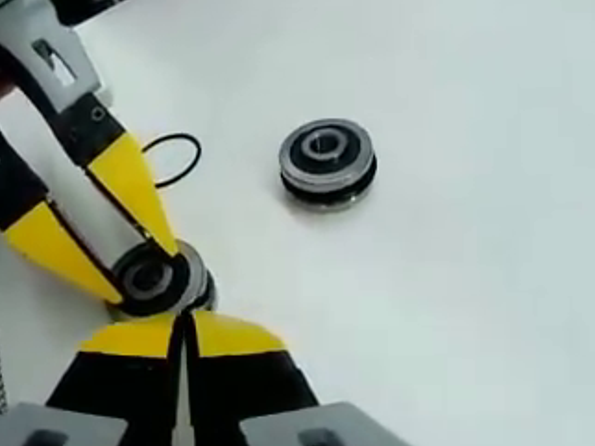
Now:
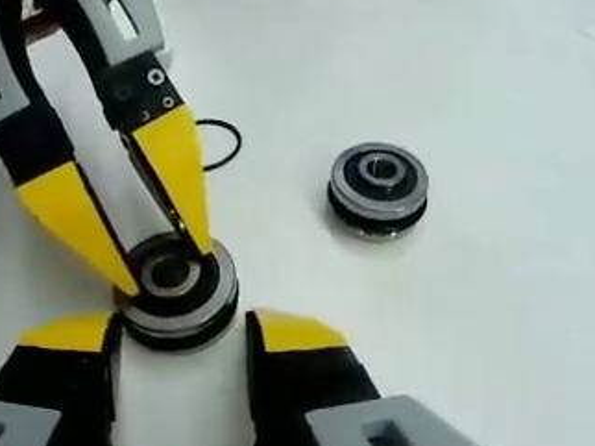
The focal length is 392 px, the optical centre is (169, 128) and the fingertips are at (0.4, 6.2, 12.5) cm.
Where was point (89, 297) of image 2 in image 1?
[91, 311]
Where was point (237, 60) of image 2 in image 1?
[184, 71]
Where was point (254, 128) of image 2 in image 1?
[206, 132]
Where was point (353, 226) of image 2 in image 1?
[308, 201]
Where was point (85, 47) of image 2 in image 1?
[37, 99]
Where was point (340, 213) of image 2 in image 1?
[294, 192]
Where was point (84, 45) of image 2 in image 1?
[35, 98]
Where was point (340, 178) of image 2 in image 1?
[287, 162]
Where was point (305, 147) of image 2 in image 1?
[255, 136]
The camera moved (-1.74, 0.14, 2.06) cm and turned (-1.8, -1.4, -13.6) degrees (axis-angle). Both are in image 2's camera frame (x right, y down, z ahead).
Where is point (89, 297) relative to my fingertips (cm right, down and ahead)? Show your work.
In image 1: (91, 311)
Lens distortion: too large to triangulate
Estimated depth ~ 13.8 cm
Right of the camera ~ -3.1 cm
Down from the camera ~ 6.4 cm
From the fingertips = (right, down, depth) - fingertips = (-3.1, 6.4, 13.8) - (0.4, 6.2, 12.5) = (-3.5, 0.2, 1.3) cm
Between the fingers? maybe
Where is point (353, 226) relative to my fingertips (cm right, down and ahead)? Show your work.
In image 1: (308, 201)
Lens distortion: too large to triangulate
Estimated depth ~ 13.3 cm
Right of the camera ~ 6.9 cm
Down from the camera ~ 3.7 cm
From the fingertips = (right, down, depth) - fingertips = (6.9, 3.7, 13.3) - (0.4, 6.2, 12.5) = (6.5, -2.5, 0.8) cm
Between the fingers? no
